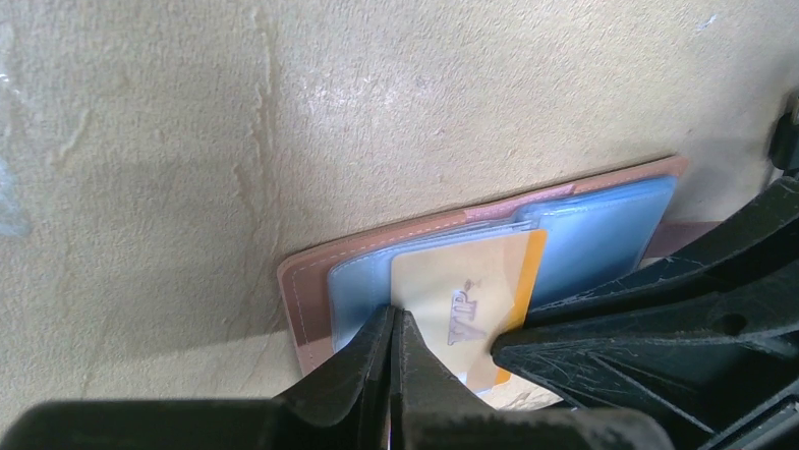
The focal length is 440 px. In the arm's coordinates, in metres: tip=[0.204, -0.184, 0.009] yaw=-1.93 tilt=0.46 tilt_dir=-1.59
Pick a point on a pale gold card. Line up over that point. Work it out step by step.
Pale gold card: at (462, 284)
Where the gripper would land: (386, 305)
Error right in the image ≈ 0.025 m
Error up in the image ≈ 0.008 m
Image right, in the arm's axes = (cos(yaw), sin(yaw)) = (cos(-1.93), sin(-1.93)) = (-0.352, -0.936)
Image up, in the arm's axes = (-sin(yaw), cos(yaw)) = (0.936, -0.352)
Move = error right · image right + error up · image up = 0.025 · (-0.352, -0.936) + 0.008 · (0.936, -0.352) = (-0.001, -0.026) m
Target = tip + move = (0.204, -0.184) + (-0.001, -0.026) = (0.203, -0.210) m
Length of the move = √((-0.001)² + (-0.026)²) = 0.026 m
Already lined up (within 0.02 m)? 0.026 ≥ 0.02, so no
